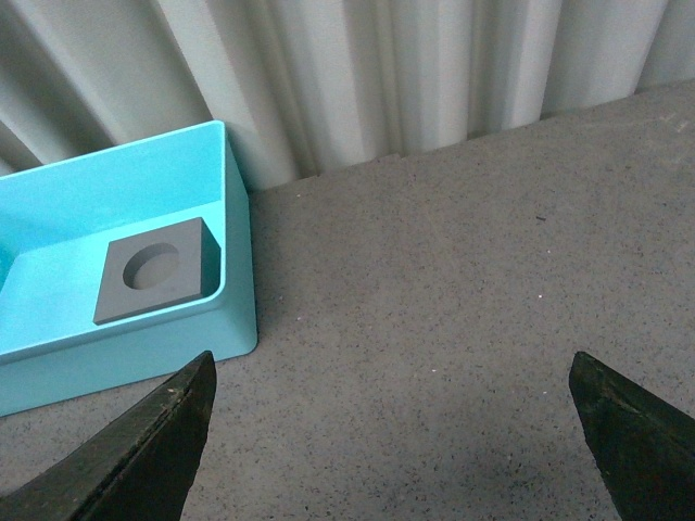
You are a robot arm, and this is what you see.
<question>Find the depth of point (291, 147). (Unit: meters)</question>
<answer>0.522 m.</answer>
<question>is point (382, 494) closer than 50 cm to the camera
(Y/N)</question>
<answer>Y.</answer>
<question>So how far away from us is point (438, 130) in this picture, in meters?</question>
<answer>0.520 m.</answer>
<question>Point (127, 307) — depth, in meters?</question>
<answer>0.340 m.</answer>
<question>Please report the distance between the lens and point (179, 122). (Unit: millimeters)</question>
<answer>476 mm.</answer>
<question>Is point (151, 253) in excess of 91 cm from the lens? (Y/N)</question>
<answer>N.</answer>
